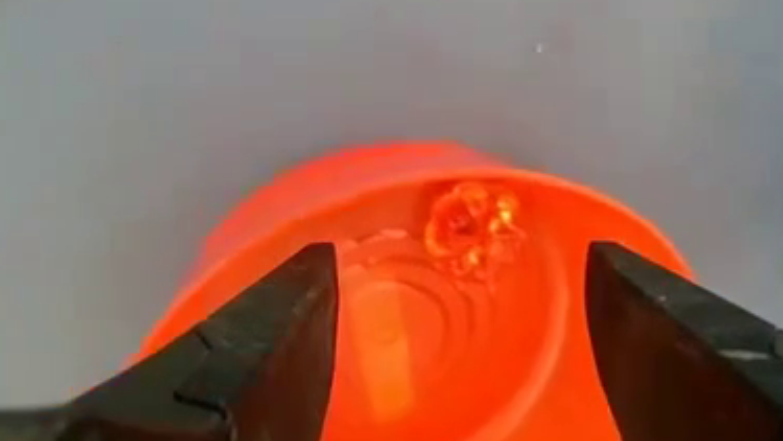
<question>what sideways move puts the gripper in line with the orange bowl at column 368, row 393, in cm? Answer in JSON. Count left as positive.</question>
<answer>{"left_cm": 1.8}</answer>
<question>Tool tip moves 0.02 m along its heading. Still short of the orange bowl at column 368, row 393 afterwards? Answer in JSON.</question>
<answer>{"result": true}</answer>
